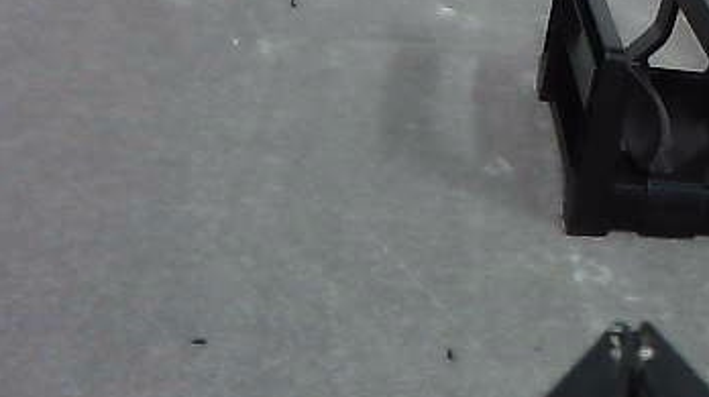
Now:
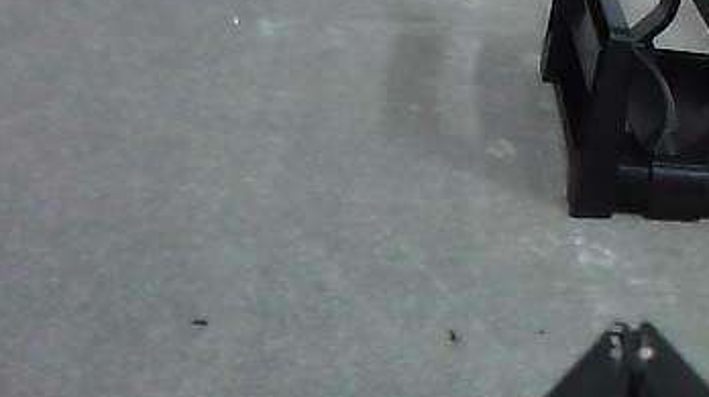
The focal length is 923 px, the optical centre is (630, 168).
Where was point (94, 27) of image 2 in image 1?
[95, 48]
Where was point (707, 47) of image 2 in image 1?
[702, 66]
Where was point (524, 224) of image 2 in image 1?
[521, 242]
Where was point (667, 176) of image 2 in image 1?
[662, 193]
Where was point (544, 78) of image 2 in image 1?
[541, 97]
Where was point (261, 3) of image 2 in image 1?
[260, 23]
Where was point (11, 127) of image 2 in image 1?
[12, 147]
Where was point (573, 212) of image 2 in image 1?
[569, 230]
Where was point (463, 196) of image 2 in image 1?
[460, 214]
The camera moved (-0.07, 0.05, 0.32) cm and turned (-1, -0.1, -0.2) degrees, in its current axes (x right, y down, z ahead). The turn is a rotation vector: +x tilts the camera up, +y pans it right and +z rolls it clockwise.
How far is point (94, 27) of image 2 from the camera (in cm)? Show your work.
In image 1: (95, 48)
Lens distortion: small
Without the rotation = (95, 48) rotated by (1, 0.1, 0.2) degrees = (96, 30)
Parallax in y = 30 - 27 = 3 px, too small to triangulate
Depth ≈ 39.1 cm
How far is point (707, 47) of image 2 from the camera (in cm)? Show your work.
In image 1: (702, 66)
Lens distortion: small
Without the rotation = (702, 66) rotated by (1, 0.1, 0.2) degrees = (704, 50)
Parallax in x = 704 - 707 = -3 px, too small to triangulate
Depth ≈ 50.8 cm
